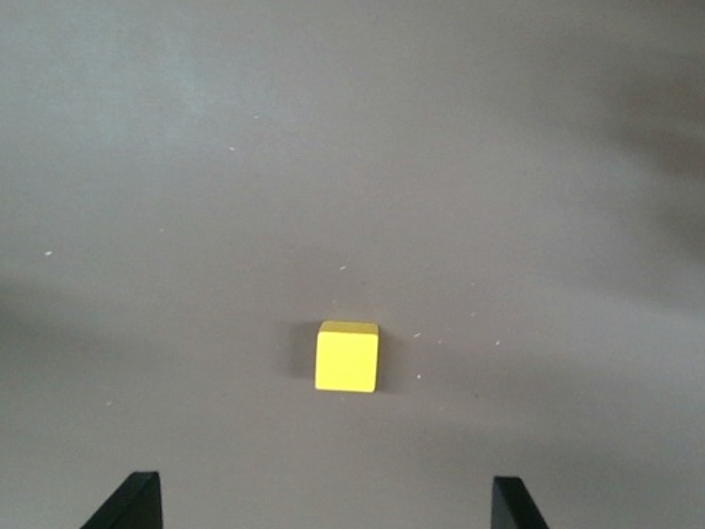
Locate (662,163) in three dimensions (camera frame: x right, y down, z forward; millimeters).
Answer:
(267, -87, 479)

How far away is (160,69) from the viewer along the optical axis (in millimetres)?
492

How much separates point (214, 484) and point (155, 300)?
7.16 inches

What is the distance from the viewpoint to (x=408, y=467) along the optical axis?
517 millimetres

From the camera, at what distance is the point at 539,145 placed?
1.584 ft

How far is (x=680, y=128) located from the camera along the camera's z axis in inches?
18.70

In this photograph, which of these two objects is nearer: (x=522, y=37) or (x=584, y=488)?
(x=522, y=37)

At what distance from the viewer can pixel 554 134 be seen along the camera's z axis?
481 mm

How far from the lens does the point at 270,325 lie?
51.0 cm

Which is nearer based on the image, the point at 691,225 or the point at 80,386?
the point at 691,225

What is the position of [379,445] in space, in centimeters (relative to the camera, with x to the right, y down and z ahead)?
(2.5, 16.8, 51.6)

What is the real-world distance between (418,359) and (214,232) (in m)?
0.214

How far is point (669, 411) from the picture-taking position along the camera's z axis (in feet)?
1.641

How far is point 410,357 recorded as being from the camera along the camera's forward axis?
507 mm

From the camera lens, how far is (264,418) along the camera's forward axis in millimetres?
519

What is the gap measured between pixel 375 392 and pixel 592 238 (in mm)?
237

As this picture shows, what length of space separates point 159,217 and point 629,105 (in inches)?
16.48

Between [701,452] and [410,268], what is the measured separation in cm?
32.1

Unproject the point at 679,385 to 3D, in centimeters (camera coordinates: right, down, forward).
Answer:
(29.8, 11.0, 49.7)

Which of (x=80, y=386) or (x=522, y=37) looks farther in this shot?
(x=80, y=386)

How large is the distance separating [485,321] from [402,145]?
17.2 cm
